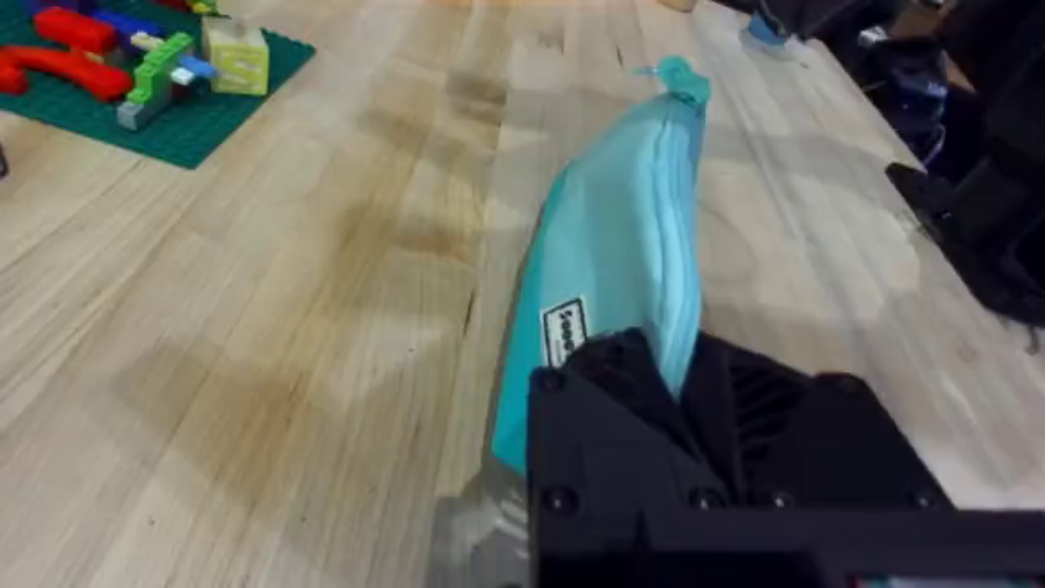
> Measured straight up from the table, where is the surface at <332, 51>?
0 mm
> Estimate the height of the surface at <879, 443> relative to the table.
139 mm
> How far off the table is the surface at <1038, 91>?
124 mm
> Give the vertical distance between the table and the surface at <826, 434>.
136 mm
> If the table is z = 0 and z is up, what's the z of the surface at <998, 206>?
46 mm
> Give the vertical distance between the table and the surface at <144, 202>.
0 mm
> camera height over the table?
201 mm
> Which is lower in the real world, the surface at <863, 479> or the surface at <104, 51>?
The surface at <104, 51>
